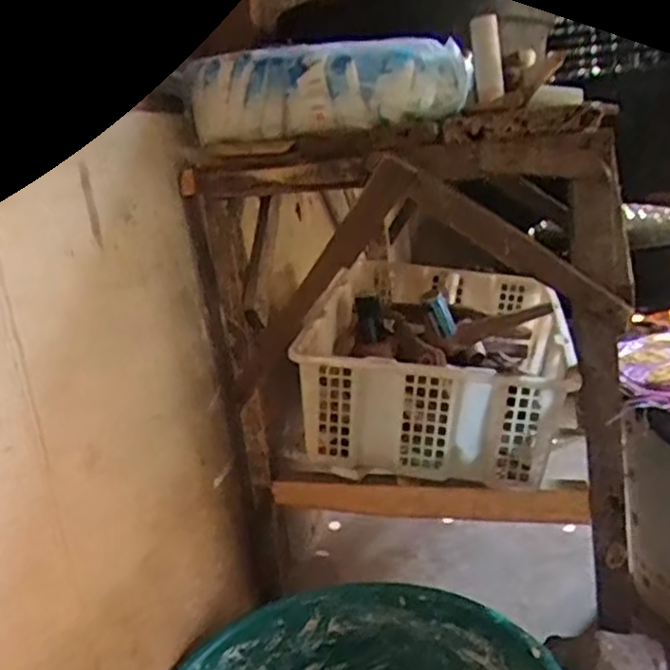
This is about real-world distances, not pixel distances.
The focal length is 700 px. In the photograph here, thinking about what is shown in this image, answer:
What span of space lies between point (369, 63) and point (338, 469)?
0.539 metres

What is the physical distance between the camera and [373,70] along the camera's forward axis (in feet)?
2.961

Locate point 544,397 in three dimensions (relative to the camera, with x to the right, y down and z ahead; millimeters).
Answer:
(257, 76, 866)

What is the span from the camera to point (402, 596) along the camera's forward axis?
91.8 cm

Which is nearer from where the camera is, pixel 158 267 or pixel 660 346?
pixel 158 267

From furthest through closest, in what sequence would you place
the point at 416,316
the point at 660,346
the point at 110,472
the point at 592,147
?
the point at 416,316 → the point at 660,346 → the point at 592,147 → the point at 110,472

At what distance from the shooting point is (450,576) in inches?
48.17

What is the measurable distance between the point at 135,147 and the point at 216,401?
0.353 metres

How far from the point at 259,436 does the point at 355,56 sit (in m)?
0.534

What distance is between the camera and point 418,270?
1345 mm

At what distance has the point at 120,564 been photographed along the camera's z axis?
742 mm

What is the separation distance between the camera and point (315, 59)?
0.894 meters

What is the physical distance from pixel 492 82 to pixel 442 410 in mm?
461

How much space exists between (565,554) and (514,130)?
30.53 inches

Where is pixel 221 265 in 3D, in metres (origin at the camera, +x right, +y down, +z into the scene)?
(-0.157, -0.096, 0.973)

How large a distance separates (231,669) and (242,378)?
376mm

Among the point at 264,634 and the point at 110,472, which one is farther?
the point at 264,634

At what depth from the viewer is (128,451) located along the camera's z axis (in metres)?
0.770

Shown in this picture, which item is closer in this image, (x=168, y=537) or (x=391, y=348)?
(x=168, y=537)

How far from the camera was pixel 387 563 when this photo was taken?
4.084 feet

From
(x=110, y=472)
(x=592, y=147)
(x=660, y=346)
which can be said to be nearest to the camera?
(x=110, y=472)

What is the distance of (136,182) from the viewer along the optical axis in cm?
82.9

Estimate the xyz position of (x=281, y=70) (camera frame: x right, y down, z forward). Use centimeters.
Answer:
(-6.9, -34.2, 91.1)
